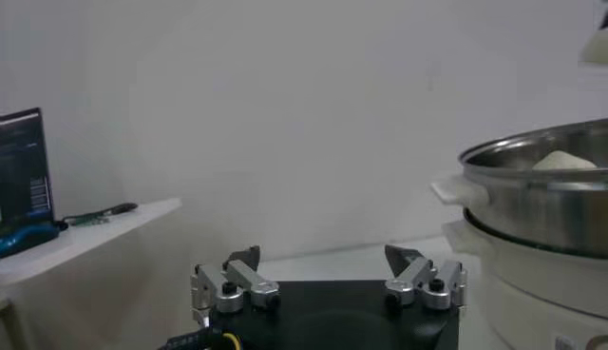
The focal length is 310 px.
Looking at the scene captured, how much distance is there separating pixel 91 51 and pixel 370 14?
0.663 m

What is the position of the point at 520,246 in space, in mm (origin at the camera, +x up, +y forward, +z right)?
(-64, 289, 200)

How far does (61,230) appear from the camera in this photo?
559mm

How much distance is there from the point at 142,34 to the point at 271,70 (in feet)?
1.059

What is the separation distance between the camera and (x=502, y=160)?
442mm

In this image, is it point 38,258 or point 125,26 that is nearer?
point 38,258

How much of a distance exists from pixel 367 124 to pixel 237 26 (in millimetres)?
359

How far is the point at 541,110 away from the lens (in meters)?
0.628

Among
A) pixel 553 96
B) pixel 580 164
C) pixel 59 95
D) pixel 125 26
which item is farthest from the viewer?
pixel 59 95

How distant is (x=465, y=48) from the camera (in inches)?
24.77

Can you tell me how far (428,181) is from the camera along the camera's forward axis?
2.255ft

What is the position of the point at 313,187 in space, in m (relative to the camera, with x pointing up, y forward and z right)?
(-0.023, 0.728, 0.016)

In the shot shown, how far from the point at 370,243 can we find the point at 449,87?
0.380 m

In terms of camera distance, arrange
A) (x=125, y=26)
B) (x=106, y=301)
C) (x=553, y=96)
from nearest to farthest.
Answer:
(x=553, y=96) → (x=125, y=26) → (x=106, y=301)

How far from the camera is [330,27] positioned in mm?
661

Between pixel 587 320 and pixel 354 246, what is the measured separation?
1.615 ft

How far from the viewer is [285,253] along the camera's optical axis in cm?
76.8

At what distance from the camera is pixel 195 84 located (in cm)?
72.6

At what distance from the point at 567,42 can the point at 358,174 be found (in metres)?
0.477

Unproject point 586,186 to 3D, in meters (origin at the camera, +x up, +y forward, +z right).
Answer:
(-0.007, 0.238, 0.216)

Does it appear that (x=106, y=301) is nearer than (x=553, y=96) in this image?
No

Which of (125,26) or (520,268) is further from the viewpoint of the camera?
(125,26)

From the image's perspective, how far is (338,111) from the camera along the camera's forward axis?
68.9cm
